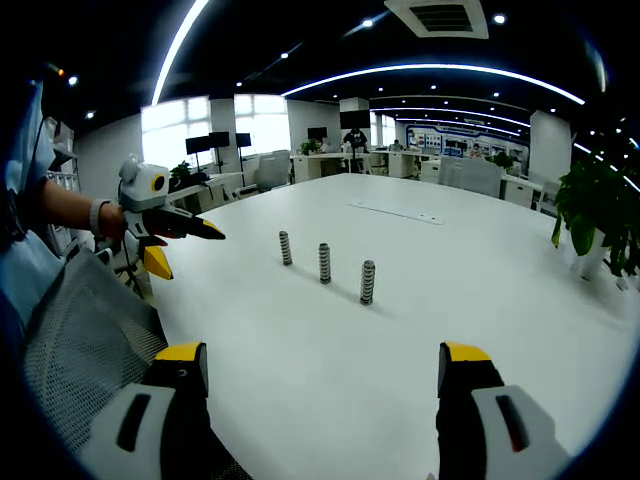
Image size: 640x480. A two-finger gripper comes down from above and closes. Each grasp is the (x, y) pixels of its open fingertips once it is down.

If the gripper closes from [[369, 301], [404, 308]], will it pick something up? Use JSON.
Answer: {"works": false, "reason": "misses"}

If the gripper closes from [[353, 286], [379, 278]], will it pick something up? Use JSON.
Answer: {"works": true}

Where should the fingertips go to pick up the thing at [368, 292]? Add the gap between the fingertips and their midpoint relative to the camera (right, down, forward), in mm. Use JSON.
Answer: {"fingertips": [[352, 280], [383, 286]], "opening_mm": 39, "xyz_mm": [54, 46, 251]}

